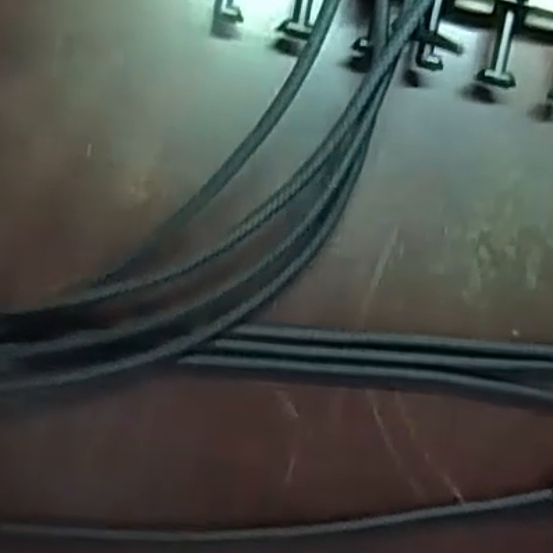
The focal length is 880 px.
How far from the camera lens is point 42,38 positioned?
0.829ft

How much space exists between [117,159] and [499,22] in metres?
0.119

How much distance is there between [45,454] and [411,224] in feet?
0.424

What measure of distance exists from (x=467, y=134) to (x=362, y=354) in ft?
0.242

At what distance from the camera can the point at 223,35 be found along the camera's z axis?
256 millimetres

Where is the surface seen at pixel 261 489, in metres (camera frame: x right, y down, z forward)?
(-0.005, 0.064, 0.274)

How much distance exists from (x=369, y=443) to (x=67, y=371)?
92 millimetres

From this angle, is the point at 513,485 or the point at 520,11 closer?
the point at 520,11

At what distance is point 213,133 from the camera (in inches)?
10.23

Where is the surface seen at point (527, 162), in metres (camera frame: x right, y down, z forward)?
(0.077, -0.035, 0.268)

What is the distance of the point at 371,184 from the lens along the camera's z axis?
26.4cm

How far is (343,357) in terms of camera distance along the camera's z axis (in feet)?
0.871

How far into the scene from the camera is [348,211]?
26.4 centimetres

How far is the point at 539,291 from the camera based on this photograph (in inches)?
10.69

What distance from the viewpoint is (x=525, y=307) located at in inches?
10.68

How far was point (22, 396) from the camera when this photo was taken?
0.262 metres

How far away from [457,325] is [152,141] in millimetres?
107

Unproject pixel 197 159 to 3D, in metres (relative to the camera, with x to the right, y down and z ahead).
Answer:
(-0.023, -0.035, 0.260)
